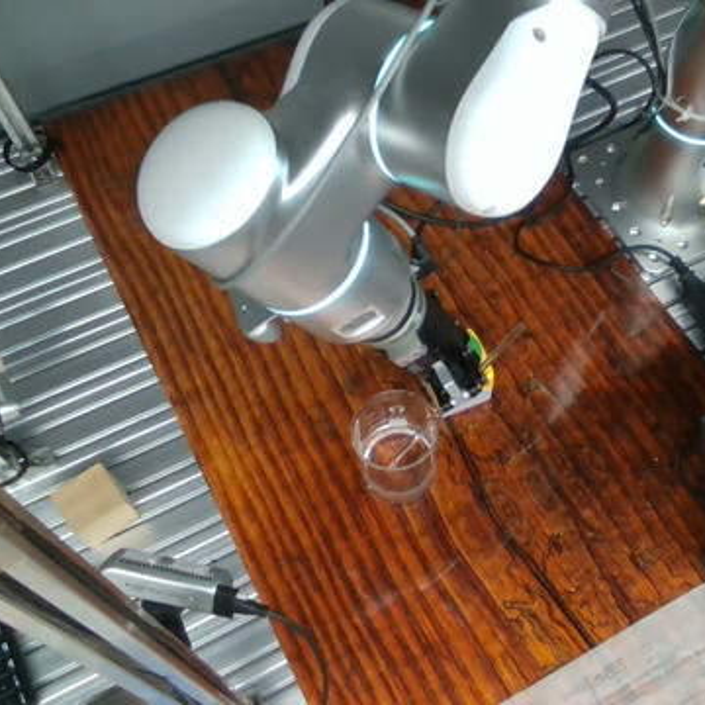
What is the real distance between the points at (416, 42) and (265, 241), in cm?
14.6
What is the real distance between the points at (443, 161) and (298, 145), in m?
0.086
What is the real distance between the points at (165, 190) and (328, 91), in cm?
11.0
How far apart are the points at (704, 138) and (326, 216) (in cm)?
65.0
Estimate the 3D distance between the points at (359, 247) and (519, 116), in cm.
17.5
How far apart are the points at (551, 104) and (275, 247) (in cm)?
18.5
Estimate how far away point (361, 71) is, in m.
0.521
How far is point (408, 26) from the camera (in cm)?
53.1
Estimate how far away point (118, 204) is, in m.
0.501
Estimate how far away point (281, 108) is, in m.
0.522
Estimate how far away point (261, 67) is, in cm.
54.6
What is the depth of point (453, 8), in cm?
51.3
